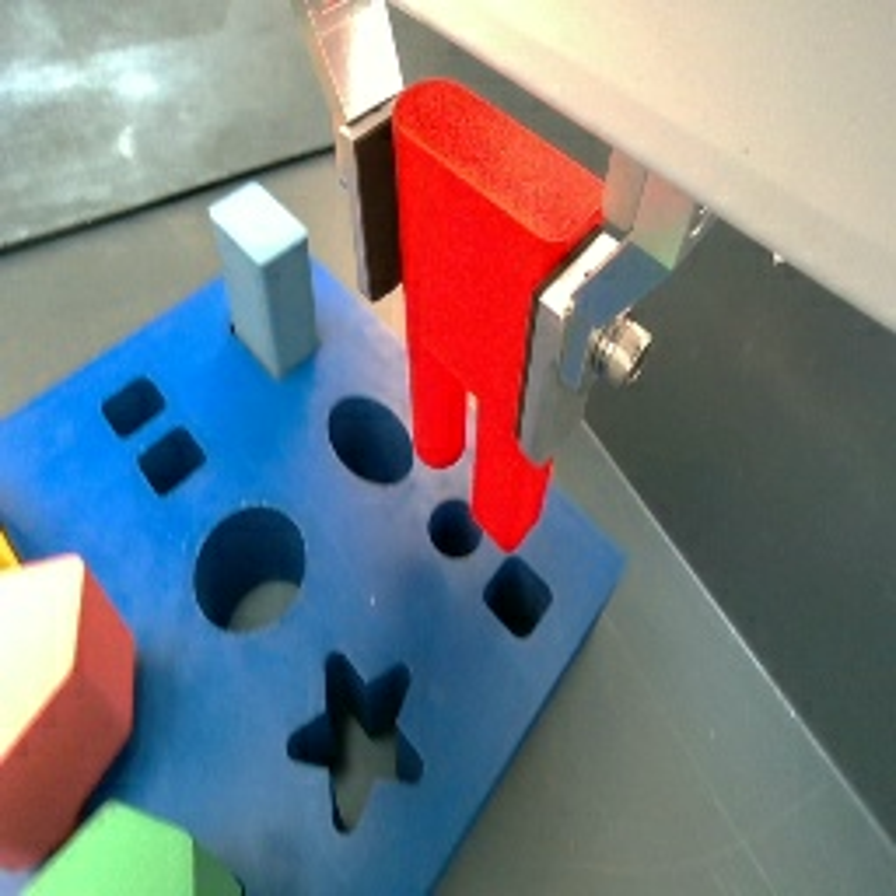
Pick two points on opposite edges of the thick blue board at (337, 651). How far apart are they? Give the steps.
Actual size ≈ 23.0 cm
Edges: (57, 386), (489, 795)
Apparent size = √((489 − 57)² + (795 − 386)²) = 595 px
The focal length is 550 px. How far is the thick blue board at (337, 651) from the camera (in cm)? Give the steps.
Depth = focal length × actual size ÷ apparent size = 550 × 23.0 ÷ 595 = 21.3 cm
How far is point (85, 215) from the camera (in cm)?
37.8
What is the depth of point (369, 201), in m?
0.139
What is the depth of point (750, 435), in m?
0.251
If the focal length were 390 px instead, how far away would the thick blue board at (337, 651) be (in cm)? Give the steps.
Depth = focal length × actual size ÷ apparent size = 390 × 23.0 ÷ 595 = 15.1 cm
